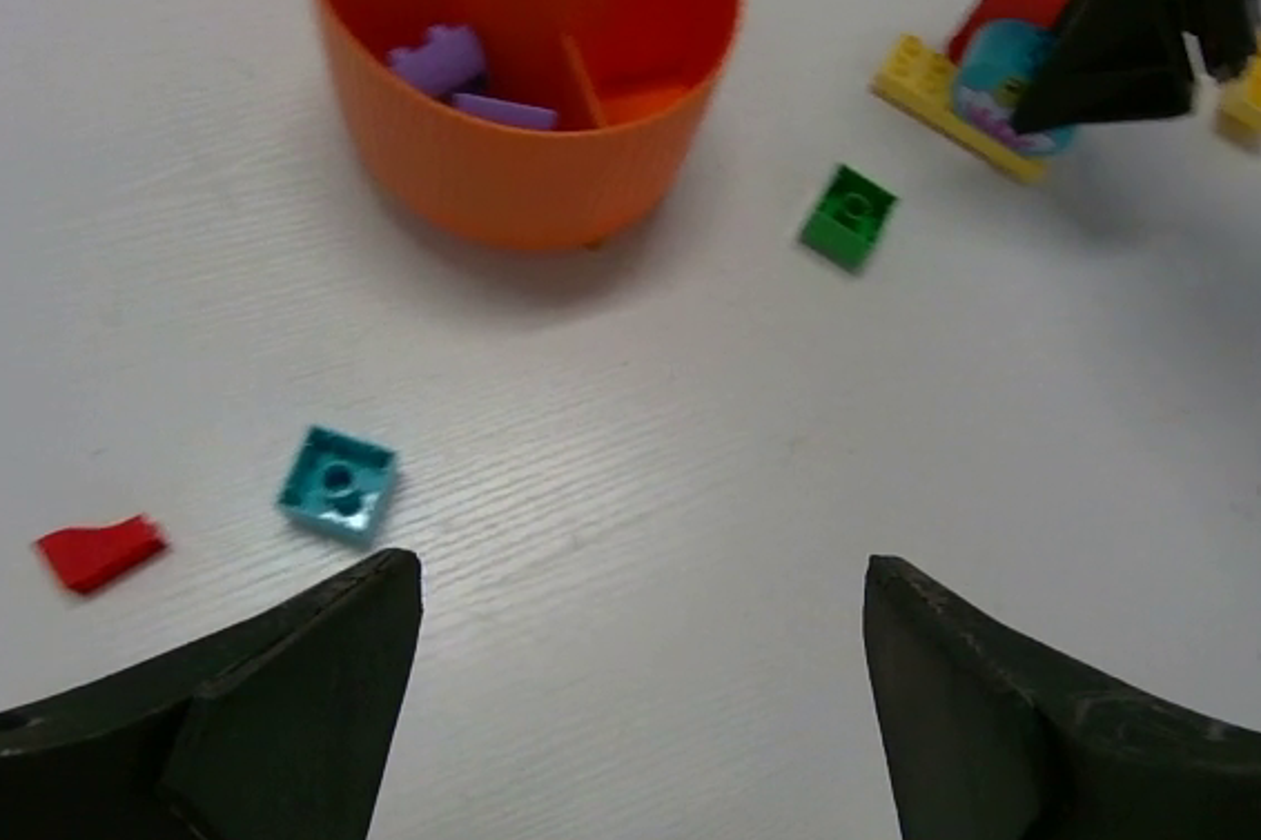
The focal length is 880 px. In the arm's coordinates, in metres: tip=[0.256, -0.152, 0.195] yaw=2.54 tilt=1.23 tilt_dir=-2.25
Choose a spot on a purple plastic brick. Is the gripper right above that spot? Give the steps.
Purple plastic brick: pixel (446, 63)
Spot straight below the gripper: (539, 681)
Gap right in the picture ≈ -0.050 m
Gap up in the picture ≈ 0.186 m
Picture right, in the arm's axes = (cos(yaw), sin(yaw)) = (cos(2.54), sin(2.54)) = (-0.824, 0.566)
Picture up, in the arm's axes = (-sin(yaw), cos(yaw)) = (-0.566, -0.824)
Move = gap right × picture right + gap up × picture up = -0.050 × (-0.824, 0.566) + 0.186 × (-0.566, -0.824) = (-0.064, -0.182) m
New position = tip + move = (0.256, -0.152) + (-0.064, -0.182) = (0.192, -0.334) m
Distance to move = √((-0.064)² + (-0.182)²) = 0.193 m
Lined up (within 0.02 m)? 0.193 ≥ 0.02, so no
